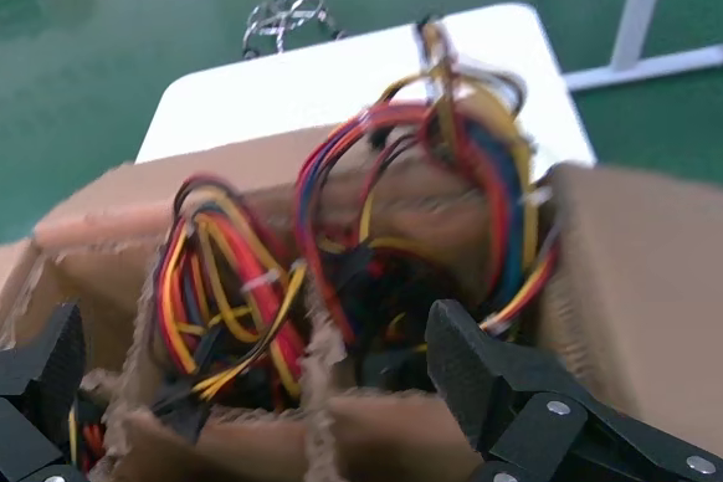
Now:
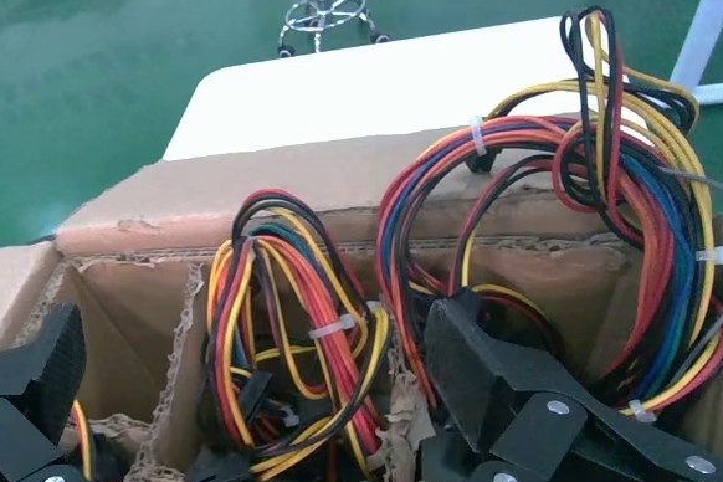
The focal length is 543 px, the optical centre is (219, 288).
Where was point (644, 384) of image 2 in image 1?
[496, 301]
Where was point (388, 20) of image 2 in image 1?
[346, 17]
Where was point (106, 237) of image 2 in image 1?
[76, 232]
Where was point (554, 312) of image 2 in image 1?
[444, 256]
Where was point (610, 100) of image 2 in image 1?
[448, 84]
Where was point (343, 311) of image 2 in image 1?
[268, 268]
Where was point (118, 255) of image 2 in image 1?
[88, 245]
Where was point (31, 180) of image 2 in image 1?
[10, 198]
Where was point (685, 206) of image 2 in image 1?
[510, 162]
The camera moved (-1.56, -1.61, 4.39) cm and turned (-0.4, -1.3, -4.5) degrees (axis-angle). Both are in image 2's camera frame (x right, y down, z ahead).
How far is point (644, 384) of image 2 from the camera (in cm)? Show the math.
In image 1: (496, 301)
Lens distortion: small
Corrected for the turn = (496, 301) rotated by (0.4, 1.3, 4.5) degrees = (510, 320)
Disparity in x = 510 - 644 = -134 px
Pixels from centre = 510 - 219 = 291 px
Depth = (focal length · move right - pixels from centre · move ahead) / disparity = (543 · (-1.56) - 291 · 4.39) / (-134) = (-847.08 - 1277.49) / (-134) = -2124.57 / (-134) = 15.9 cm
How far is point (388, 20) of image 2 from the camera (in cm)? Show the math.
In image 1: (346, 17)
Lens distortion: small
Corrected for the turn = (346, 17) rotated by (0.4, 1.3, 4.5) degrees = (381, 22)
Disparity in x = 381 - 388 = -7 px, too small to triangulate
Estimated depth ≈ 210.2 cm
